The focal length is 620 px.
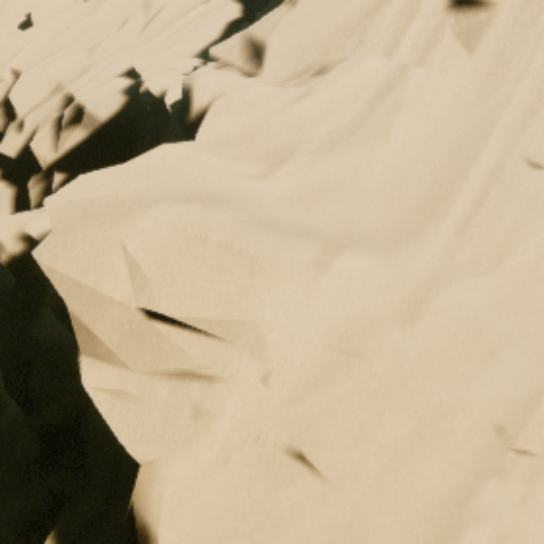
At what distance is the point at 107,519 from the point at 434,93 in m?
6.76

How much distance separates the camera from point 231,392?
227 inches

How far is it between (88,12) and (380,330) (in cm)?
1299

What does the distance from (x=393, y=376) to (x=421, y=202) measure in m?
2.54

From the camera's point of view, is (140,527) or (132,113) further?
(132,113)

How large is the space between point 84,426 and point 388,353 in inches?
141

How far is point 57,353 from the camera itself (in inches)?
278

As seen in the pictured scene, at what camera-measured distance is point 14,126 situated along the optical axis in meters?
12.7

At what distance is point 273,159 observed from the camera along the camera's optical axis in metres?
7.05

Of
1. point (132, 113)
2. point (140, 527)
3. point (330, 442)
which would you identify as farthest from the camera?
point (132, 113)

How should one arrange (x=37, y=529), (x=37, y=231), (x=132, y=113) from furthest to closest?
(x=132, y=113) → (x=37, y=231) → (x=37, y=529)

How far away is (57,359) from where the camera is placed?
23.2 feet

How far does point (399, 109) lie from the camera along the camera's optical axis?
8449mm

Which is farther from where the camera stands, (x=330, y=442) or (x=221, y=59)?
(x=221, y=59)

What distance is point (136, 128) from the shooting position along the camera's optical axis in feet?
35.5

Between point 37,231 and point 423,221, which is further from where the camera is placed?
point 423,221

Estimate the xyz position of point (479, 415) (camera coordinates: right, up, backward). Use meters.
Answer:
(2.19, -1.59, -7.18)

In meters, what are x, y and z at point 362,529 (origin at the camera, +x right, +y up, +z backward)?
(0.80, -2.38, -5.79)

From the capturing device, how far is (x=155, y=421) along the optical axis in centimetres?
551

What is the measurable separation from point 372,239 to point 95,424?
3.81 m

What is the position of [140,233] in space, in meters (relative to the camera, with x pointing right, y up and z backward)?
(-1.05, 0.30, -4.77)

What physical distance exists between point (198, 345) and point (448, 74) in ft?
20.1

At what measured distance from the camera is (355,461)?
601 centimetres
